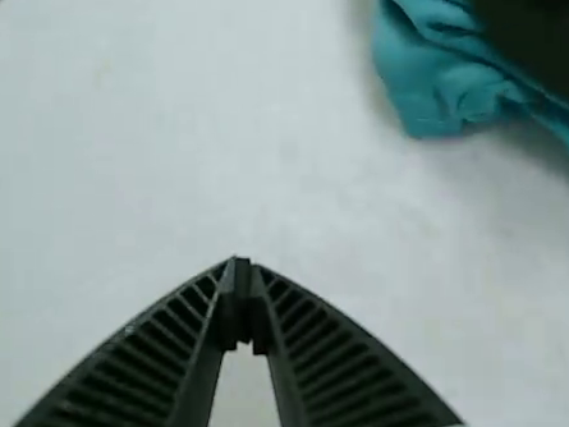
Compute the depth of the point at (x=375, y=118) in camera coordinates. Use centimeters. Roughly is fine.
Roughly 22 cm.
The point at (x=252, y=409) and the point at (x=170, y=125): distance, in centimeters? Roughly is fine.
Roughly 15 cm.
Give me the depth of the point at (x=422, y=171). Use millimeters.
Roughly 203 mm.
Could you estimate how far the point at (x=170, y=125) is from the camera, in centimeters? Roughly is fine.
Roughly 29 cm.
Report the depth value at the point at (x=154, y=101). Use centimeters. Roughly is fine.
Roughly 31 cm.
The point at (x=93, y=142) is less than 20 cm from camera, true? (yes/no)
No.
